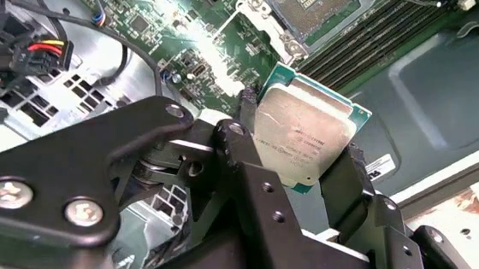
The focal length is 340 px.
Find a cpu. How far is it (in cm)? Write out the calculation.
Location: (300, 141)
Edges: (256, 108), (339, 154)
Size in the image = √((339 − 256)² + (154 − 108)²) = 95 px
True size ≈ 4.3 cm
Depth = focal length × true size / size in the image = 340 × 4.3 / 95 = 15.4 cm
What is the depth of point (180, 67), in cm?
30.0
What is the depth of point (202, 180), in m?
0.111
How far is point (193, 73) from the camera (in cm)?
30.0
